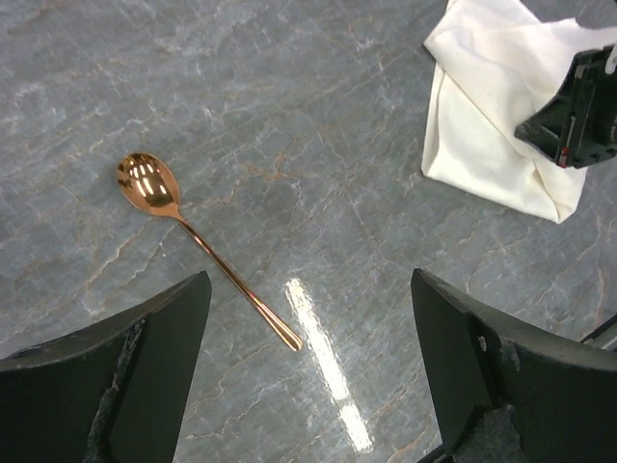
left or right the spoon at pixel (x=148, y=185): Left
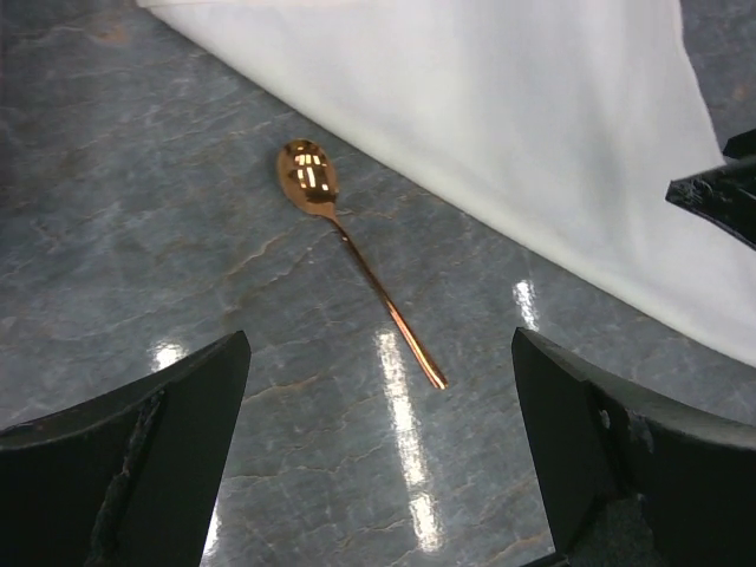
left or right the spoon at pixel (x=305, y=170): Left
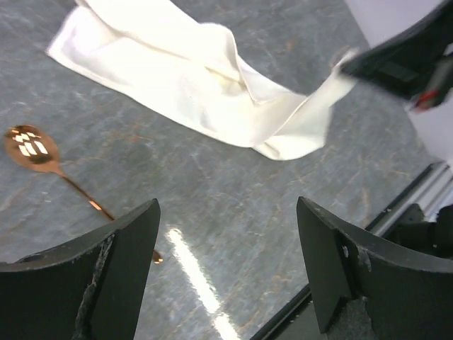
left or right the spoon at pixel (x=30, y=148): Left
